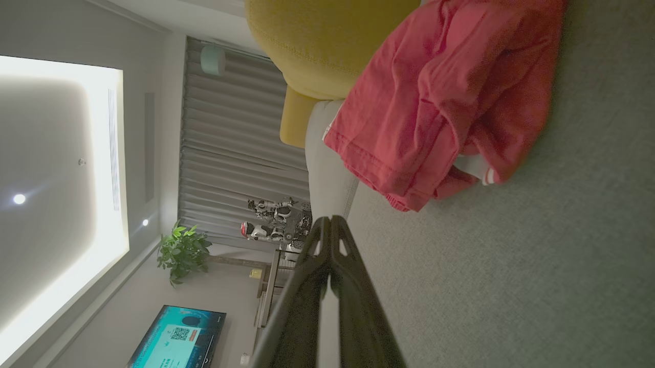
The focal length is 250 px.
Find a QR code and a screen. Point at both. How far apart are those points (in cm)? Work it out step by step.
QR code: at (179, 333), depth ≈ 263.3 cm
Screen: at (153, 347), depth ≈ 243.6 cm
Gap in the image plane ≈ 16.7 cm
Depth gap = 263.3 - 243.6 = 19.7 cm
Total distance = √(gap in the image plane² + depth gap²) = √(16.7² + 19.7²) = 25.8 cm
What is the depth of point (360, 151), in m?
0.224
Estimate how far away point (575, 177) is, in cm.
12.2
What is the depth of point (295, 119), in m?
2.887
